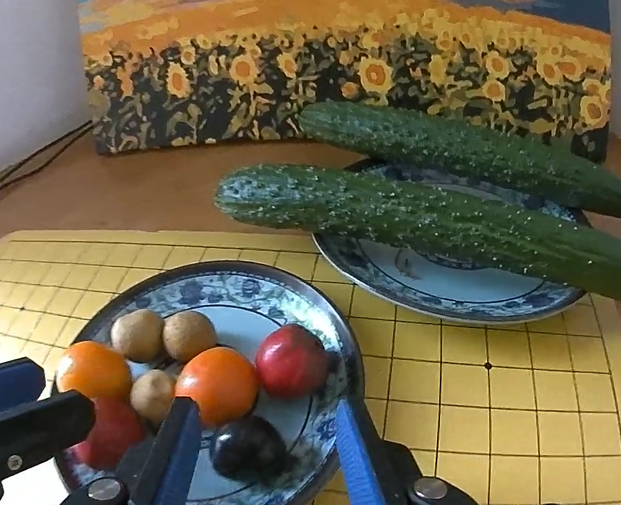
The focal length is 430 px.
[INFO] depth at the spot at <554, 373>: 18 centimetres
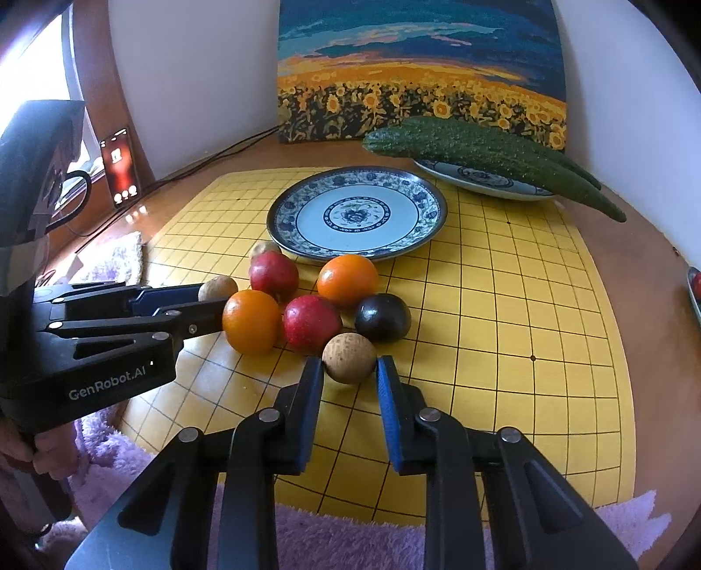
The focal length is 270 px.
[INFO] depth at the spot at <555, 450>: 9 centimetres
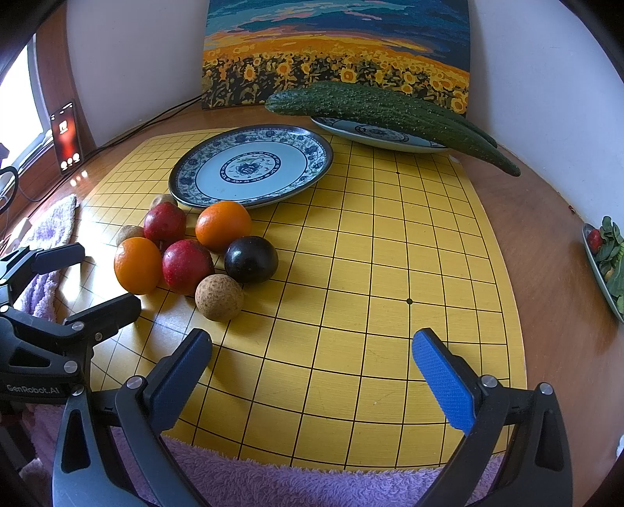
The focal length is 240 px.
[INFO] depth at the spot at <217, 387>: 10 centimetres
